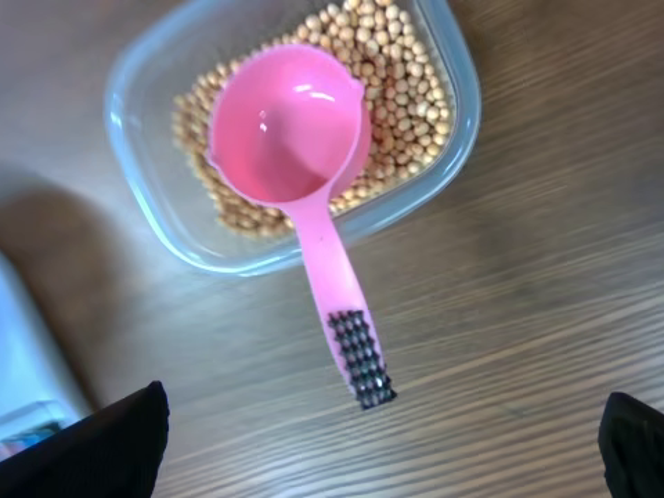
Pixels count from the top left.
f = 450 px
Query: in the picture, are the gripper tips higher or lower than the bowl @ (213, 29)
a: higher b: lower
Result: b: lower
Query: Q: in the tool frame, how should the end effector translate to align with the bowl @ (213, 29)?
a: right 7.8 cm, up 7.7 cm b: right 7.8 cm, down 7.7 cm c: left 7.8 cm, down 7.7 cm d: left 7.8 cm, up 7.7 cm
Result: d: left 7.8 cm, up 7.7 cm
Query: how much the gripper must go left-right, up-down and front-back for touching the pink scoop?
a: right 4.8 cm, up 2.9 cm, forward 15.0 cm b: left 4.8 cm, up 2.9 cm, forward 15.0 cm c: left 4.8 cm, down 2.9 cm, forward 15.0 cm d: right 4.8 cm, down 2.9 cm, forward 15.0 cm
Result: b: left 4.8 cm, up 2.9 cm, forward 15.0 cm
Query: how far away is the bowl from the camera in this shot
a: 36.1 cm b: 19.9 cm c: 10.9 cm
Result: b: 19.9 cm
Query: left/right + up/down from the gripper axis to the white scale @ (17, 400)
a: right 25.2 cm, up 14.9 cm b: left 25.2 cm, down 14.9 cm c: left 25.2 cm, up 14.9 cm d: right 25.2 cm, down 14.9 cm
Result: b: left 25.2 cm, down 14.9 cm
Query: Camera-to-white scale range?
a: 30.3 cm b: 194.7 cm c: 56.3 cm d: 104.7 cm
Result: a: 30.3 cm
